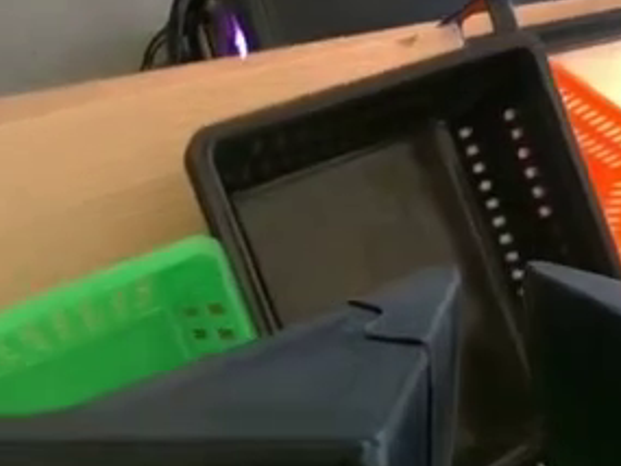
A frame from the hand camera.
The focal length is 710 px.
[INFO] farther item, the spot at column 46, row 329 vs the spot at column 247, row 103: the spot at column 247, row 103
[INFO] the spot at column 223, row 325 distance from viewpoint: 7.7 inches
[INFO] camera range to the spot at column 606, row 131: 17.5 inches
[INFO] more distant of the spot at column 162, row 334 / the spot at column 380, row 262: the spot at column 380, row 262
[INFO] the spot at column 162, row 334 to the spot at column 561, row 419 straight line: 6.0 inches
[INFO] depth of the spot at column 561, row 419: 3.1 inches
